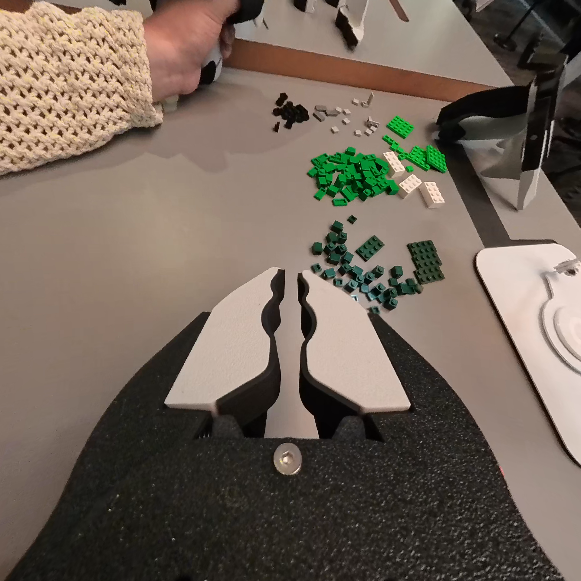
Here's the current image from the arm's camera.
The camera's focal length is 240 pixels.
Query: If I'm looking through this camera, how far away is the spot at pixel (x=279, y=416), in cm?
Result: 18.2 centimetres
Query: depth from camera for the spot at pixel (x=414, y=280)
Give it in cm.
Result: 25.1 centimetres
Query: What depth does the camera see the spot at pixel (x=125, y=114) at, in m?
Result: 0.228 metres
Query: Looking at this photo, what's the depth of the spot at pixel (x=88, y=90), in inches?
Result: 8.1 inches
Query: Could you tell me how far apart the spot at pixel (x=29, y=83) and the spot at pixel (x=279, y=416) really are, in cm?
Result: 31.9 centimetres
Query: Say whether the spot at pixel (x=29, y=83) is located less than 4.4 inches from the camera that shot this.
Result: No
